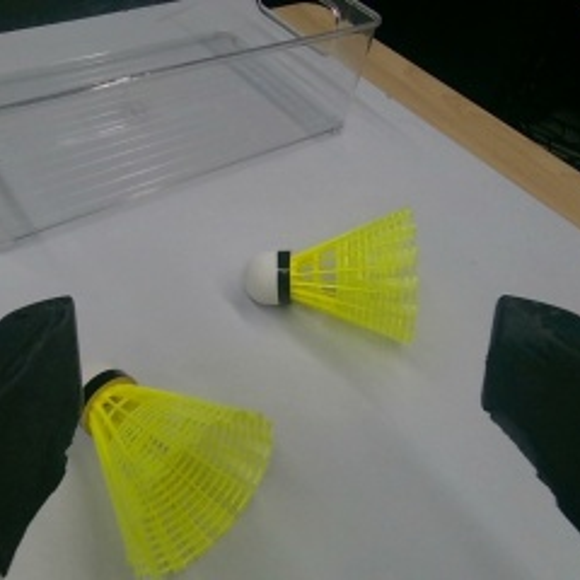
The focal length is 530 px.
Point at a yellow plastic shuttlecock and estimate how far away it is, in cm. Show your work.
Position in the image: (349, 276)
Edges: (245, 275), (414, 275)
Size in pixels = 414 − 245 = 169 px
Real size ≈ 7.8 cm
Depth = focal length × real size / size in pixels = 530 × 7.8 / 169 = 24.5 cm
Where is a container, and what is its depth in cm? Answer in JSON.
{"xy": [88, 100], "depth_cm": 23.1}
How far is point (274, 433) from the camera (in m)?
0.221
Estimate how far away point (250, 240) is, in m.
0.292
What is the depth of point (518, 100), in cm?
155.5
